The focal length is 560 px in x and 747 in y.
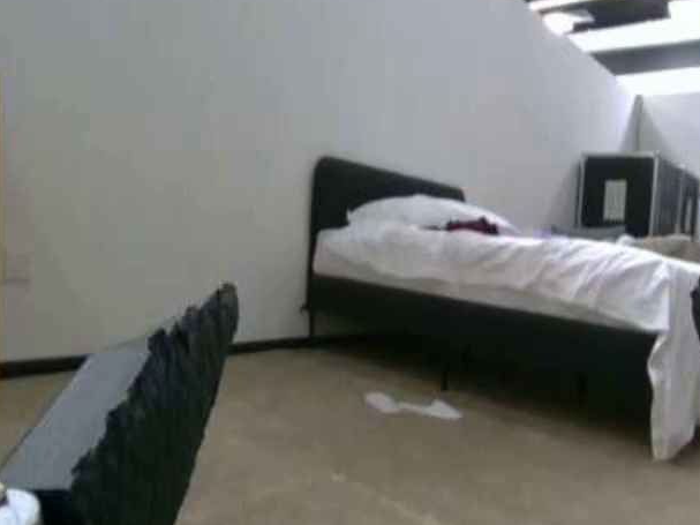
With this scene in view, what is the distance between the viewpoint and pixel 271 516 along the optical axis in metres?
1.316

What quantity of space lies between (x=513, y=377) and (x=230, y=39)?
1.884m

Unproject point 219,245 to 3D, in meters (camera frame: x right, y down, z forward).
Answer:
(-0.618, -0.063, 2.851)

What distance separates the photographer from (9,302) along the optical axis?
7.439 feet

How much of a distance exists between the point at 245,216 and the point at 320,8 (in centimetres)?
97.5

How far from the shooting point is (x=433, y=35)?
3.847 m

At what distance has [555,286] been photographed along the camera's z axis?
2097 millimetres

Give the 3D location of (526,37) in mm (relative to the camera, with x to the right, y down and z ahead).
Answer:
(1512, -1440, 4685)

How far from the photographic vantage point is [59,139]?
2378 millimetres

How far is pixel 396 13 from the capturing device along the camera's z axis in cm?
359.2

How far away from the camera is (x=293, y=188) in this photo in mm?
3123

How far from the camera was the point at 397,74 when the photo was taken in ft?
11.899

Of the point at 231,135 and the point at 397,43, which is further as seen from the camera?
the point at 397,43

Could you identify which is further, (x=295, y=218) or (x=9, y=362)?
(x=295, y=218)

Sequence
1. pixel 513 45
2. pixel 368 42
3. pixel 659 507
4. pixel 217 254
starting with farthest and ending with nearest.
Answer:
1. pixel 513 45
2. pixel 368 42
3. pixel 217 254
4. pixel 659 507

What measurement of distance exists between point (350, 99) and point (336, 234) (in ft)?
2.205

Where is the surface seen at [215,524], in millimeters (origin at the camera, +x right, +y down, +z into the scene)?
(-294, 437, 1271)

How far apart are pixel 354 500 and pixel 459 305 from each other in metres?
1.187

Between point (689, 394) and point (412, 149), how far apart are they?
7.595 ft

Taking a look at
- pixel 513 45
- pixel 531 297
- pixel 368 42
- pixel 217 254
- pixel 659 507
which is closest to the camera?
pixel 659 507

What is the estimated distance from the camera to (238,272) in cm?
290.5

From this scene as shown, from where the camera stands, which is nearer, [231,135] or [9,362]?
[9,362]

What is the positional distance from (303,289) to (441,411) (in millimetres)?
1231
